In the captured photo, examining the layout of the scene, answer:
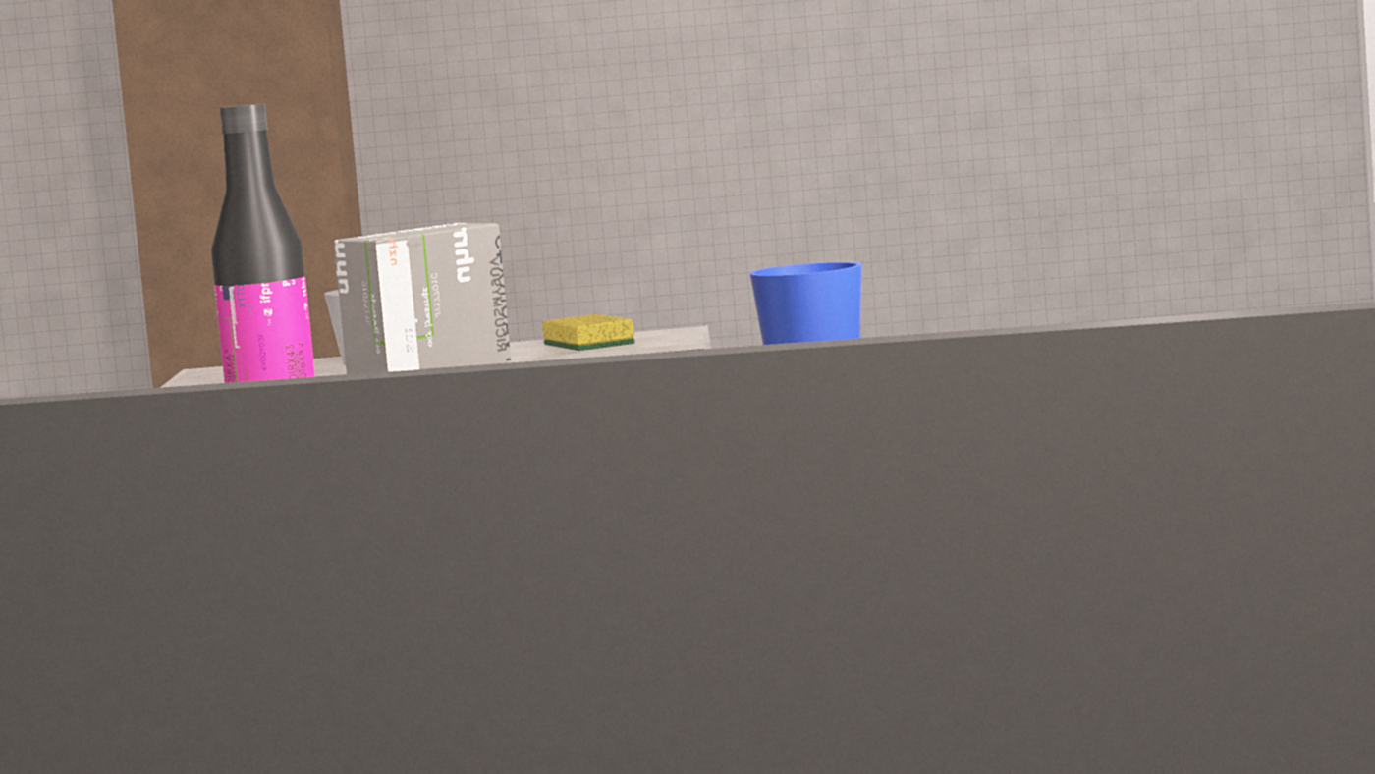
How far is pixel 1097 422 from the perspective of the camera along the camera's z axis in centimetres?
112.3

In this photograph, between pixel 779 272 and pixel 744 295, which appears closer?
pixel 779 272

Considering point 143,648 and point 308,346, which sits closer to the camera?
point 143,648

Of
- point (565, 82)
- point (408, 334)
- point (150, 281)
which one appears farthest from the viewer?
point (565, 82)

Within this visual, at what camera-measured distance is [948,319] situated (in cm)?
469.7

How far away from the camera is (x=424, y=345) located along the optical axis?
1.584 metres

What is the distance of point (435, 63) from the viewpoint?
15.234 ft

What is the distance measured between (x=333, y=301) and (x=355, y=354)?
1877 millimetres

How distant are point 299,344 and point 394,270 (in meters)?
0.513

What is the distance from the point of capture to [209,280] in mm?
3989

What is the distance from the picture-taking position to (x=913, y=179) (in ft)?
15.324

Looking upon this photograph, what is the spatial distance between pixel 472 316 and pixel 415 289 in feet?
0.127

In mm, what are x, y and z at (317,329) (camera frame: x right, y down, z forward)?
(-470, -73, 3982)

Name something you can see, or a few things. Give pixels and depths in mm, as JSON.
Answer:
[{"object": "bottle", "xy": [257, 262], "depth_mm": 2051}]

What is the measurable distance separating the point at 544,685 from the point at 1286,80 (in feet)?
12.036

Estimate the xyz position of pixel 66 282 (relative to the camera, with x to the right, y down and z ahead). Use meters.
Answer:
(-0.927, -0.156, 4.679)

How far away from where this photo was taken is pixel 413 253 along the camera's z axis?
157.7 centimetres

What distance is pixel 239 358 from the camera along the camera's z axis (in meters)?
2.063
